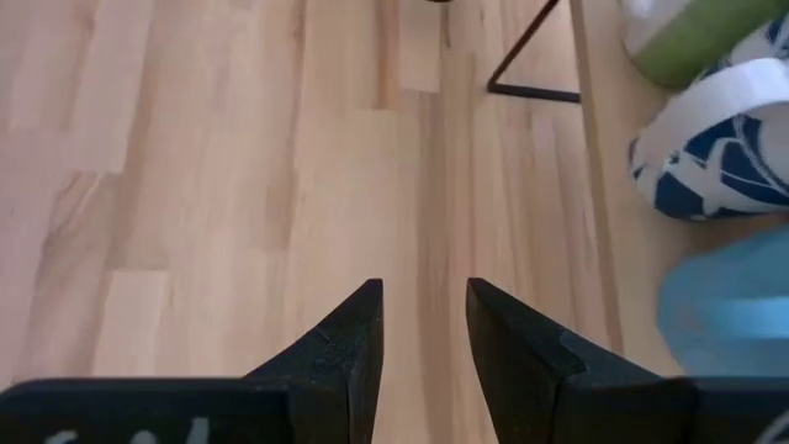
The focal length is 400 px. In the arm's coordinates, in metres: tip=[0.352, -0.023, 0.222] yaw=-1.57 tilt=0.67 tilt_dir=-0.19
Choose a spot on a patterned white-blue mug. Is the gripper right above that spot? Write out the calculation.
Patterned white-blue mug: pixel (710, 149)
Where the gripper would land: (362, 328)
Error right in the picture ≈ 0.136 m
Error up in the picture ≈ 0.069 m
Picture right, in the arm's axes = (cos(yaw), sin(yaw)) = (cos(-1.57), sin(-1.57)) = (0.001, -1.000)
Picture up, in the arm's axes = (-sin(yaw), cos(yaw)) = (1.000, 0.001)
Move = error right × picture right + error up × picture up = 0.136 × (0.001, -1.000) + 0.069 × (1.000, 0.001) = (0.069, -0.136) m
Goal = tip + move = (0.352, -0.023) + (0.069, -0.136) = (0.421, -0.159) m
Length of the move = √(0.069² + (-0.136)²) = 0.153 m
Lined up (within 0.02 m)? 0.153 ≥ 0.02, so no
